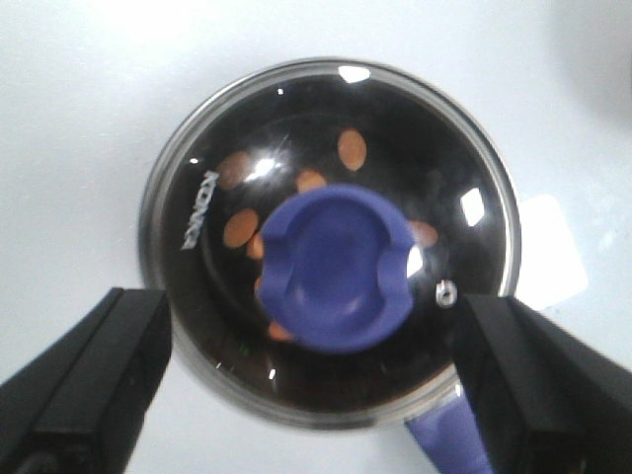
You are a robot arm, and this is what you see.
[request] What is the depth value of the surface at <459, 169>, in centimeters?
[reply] 24.2 centimeters
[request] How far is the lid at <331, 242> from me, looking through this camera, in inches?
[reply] 7.0 inches
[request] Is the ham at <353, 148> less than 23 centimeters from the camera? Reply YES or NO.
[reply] NO
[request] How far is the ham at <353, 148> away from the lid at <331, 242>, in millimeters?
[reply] 134 millimeters
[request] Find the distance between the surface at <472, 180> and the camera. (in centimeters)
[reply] 23.3 centimeters
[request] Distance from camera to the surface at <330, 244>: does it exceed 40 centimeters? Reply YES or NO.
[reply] NO
